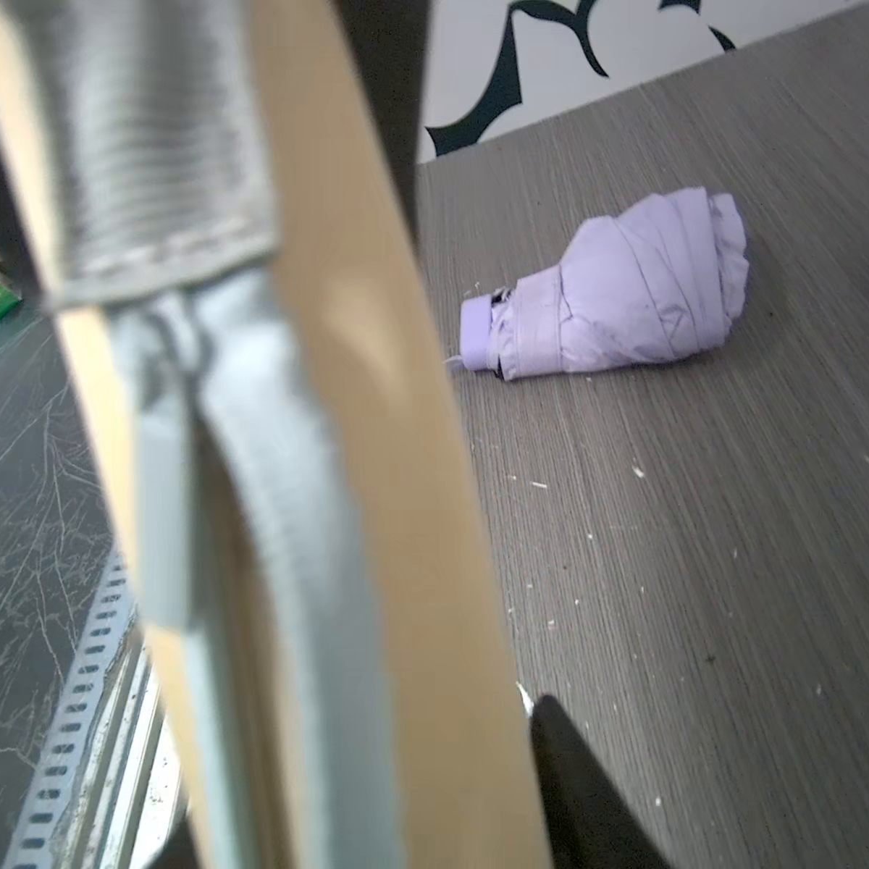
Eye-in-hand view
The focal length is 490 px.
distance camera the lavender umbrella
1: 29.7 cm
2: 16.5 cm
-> 1
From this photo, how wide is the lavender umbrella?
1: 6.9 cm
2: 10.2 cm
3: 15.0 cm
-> 2
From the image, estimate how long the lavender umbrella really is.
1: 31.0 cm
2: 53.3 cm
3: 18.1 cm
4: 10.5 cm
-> 3
